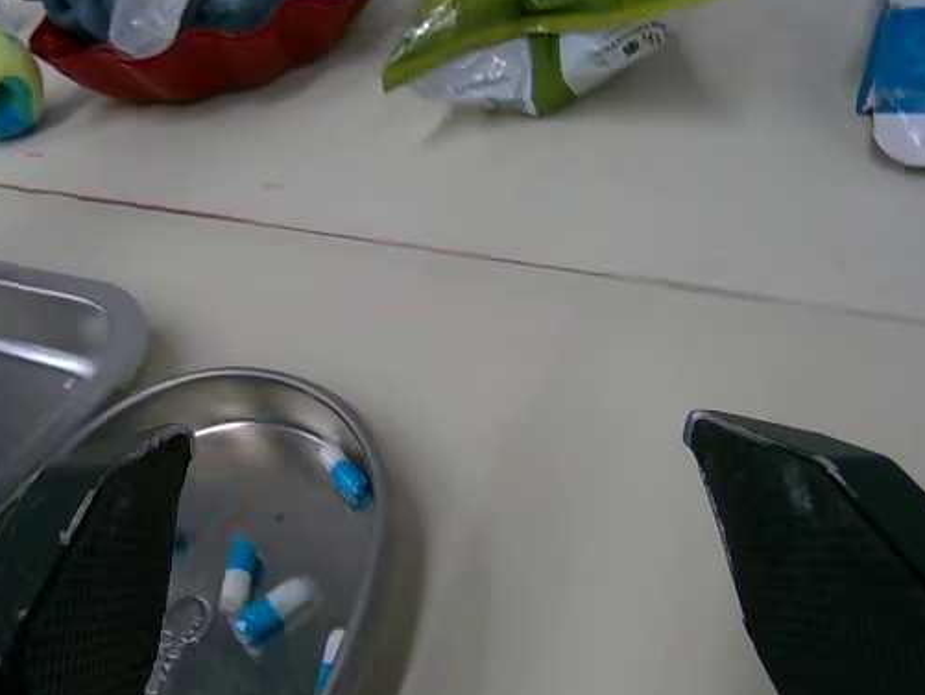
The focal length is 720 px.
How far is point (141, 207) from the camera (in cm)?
36.0
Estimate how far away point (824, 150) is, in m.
0.284
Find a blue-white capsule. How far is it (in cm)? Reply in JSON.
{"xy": [288, 605], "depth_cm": 18.6}
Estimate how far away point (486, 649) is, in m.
0.164
